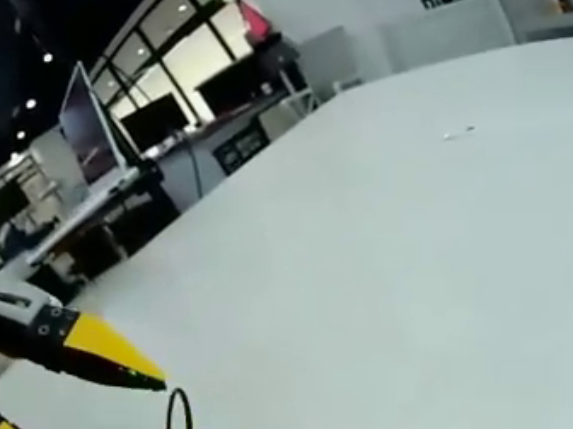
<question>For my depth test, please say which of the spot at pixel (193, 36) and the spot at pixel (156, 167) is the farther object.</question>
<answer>spot at pixel (193, 36)</answer>
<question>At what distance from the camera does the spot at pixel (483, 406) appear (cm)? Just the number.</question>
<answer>12.5</answer>
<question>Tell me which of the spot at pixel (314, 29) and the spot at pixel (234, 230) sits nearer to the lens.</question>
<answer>spot at pixel (234, 230)</answer>
